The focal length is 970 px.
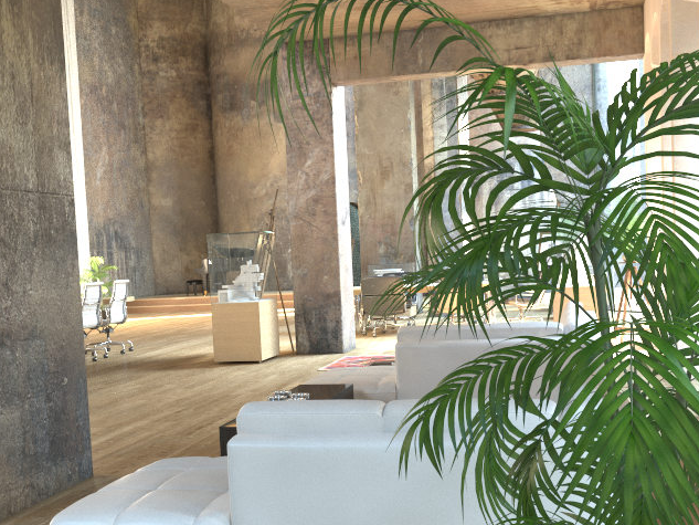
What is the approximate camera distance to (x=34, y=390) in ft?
16.6

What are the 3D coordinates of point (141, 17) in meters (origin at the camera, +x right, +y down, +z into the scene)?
(-5.73, -6.74, 27.21)

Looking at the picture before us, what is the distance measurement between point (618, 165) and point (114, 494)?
235 centimetres

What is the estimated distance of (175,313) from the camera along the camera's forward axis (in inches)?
925

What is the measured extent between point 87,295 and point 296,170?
317 cm

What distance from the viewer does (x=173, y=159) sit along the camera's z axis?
27.5 metres

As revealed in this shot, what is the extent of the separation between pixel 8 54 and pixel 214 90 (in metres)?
23.0

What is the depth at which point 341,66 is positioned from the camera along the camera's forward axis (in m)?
12.0

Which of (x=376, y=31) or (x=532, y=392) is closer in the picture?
(x=532, y=392)

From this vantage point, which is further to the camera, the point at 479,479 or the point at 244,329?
the point at 244,329

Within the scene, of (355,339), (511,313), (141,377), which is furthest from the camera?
(511,313)

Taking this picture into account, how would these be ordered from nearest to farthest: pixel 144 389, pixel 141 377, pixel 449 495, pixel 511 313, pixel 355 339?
pixel 449 495 → pixel 144 389 → pixel 141 377 → pixel 355 339 → pixel 511 313

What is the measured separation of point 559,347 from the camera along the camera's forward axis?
1838mm

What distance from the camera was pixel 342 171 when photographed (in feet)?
40.8

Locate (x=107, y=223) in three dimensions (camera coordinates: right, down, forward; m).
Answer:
(-6.14, -0.97, 24.67)

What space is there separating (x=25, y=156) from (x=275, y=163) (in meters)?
21.1

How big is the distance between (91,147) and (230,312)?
14010 mm

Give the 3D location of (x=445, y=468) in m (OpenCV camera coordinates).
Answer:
(0.31, 0.66, 3.07)

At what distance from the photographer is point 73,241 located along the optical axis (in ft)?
18.2

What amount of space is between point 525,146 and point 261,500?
1.73 metres

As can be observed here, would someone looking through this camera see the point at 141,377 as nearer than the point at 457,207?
Yes

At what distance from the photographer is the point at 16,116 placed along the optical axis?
5052 mm

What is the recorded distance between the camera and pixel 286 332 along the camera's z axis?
15925 mm
